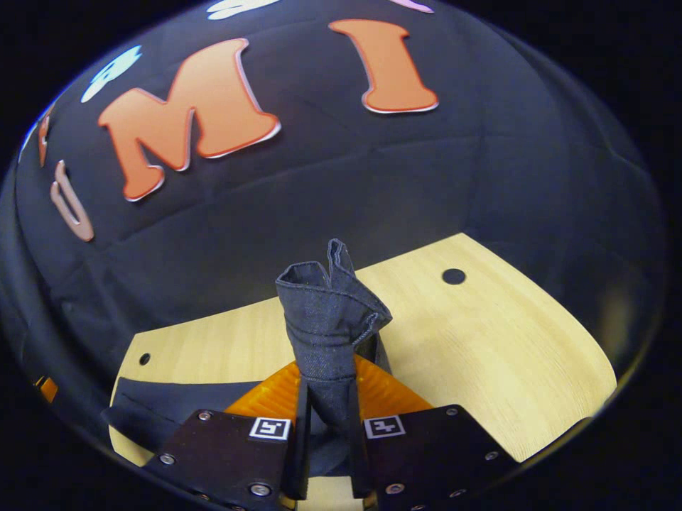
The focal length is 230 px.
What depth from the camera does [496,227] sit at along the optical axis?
550 mm

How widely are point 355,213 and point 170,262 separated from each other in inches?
14.38

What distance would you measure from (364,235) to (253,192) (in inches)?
8.75

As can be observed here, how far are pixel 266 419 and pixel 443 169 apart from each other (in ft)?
1.657

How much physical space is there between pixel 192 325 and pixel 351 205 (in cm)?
49.7

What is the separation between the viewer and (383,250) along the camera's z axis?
46.8cm

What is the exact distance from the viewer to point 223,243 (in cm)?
35.4

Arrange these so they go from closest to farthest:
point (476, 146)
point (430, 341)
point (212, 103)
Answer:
point (212, 103) → point (430, 341) → point (476, 146)

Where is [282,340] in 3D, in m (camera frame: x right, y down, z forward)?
(-0.104, 0.175, 0.377)

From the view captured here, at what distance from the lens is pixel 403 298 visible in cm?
39.5

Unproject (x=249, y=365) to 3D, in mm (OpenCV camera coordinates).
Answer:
(-157, 220, 335)

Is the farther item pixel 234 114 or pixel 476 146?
pixel 476 146

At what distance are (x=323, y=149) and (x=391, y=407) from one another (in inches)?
13.97

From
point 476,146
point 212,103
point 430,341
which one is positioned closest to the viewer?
point 212,103

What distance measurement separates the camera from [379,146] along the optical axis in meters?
0.340

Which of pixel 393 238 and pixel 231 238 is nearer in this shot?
pixel 231 238

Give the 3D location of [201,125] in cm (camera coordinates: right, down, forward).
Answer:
(-18.7, -20.8, 22.2)

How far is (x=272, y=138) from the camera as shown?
277 millimetres

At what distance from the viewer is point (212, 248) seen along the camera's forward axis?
13.88 inches

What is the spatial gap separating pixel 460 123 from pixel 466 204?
0.225 meters

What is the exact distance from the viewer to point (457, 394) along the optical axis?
214 millimetres

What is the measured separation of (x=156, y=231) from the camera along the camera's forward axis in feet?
0.977

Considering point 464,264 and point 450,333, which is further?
point 464,264
